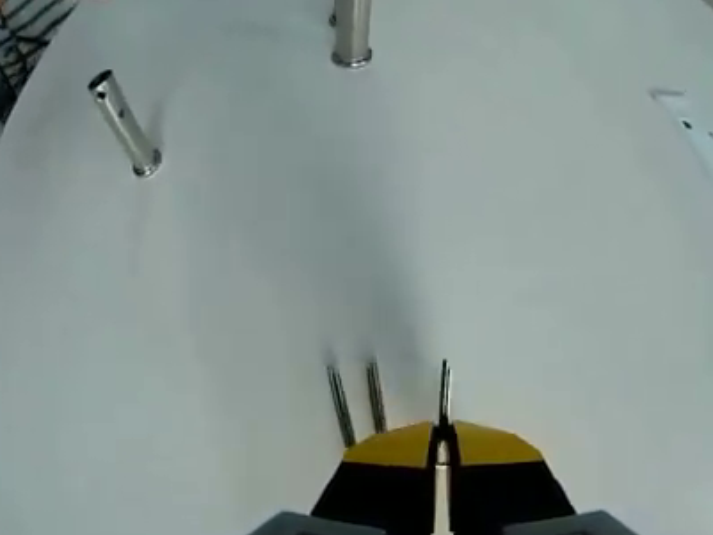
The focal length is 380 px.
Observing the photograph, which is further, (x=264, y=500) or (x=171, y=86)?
(x=171, y=86)

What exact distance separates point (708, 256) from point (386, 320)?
0.20 m

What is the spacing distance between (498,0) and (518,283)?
0.886 feet

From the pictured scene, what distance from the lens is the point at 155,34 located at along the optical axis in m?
0.24

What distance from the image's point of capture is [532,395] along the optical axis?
0.14 metres

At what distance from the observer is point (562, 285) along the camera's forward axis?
0.501 feet

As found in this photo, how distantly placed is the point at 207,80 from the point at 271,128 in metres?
0.07

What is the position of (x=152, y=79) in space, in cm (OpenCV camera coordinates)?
(-15.2, -12.9, 21.5)

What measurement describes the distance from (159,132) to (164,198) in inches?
2.04

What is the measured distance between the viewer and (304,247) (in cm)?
16.2

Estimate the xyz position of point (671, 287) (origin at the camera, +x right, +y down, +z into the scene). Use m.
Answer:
(0.167, 0.012, 0.150)

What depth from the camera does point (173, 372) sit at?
0.465ft

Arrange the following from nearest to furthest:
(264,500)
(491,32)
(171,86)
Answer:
(264,500) < (171,86) < (491,32)

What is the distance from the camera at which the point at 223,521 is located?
0.388 feet

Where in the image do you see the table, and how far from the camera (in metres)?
[578,212], 0.168 metres

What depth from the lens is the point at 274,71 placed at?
21.0cm

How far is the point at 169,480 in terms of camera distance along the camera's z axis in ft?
0.41

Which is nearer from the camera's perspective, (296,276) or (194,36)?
(296,276)

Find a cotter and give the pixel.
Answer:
(441, 388)
